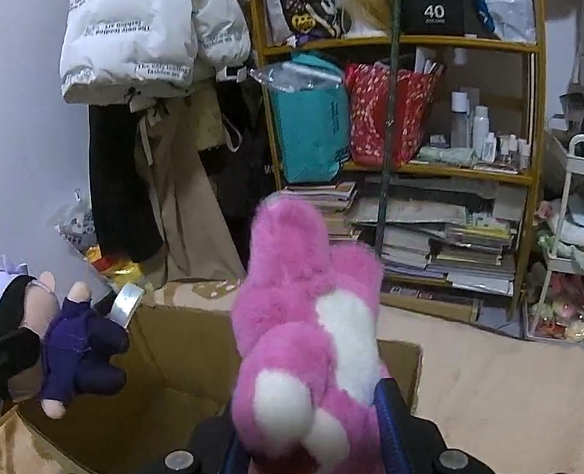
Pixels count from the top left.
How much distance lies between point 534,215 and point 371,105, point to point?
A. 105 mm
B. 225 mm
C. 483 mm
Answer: C.
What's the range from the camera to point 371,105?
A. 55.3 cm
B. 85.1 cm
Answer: B.
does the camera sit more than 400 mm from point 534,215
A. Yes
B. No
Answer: A.
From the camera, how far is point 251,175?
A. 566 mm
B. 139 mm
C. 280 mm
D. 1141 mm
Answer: D.
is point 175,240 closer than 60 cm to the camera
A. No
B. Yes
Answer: A.
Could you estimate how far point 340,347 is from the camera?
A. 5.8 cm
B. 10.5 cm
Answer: B.
